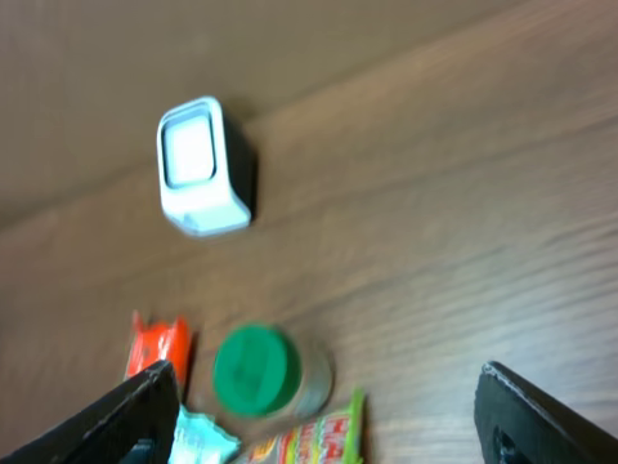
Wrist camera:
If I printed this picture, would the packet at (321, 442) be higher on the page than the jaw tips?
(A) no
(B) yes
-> (A)
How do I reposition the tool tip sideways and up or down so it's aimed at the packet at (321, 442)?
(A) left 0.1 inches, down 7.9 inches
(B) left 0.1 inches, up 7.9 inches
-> (A)
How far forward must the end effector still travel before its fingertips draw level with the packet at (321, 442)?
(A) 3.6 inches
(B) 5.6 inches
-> (B)
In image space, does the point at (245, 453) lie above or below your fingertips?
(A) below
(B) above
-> (A)
